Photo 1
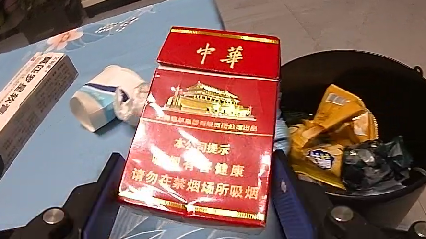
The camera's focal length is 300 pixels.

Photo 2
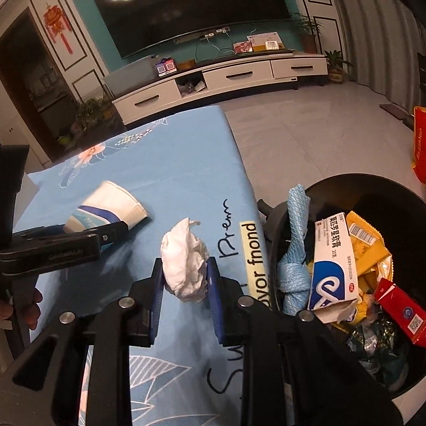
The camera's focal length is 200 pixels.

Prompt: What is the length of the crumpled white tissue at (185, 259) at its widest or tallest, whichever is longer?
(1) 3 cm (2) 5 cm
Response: (2) 5 cm

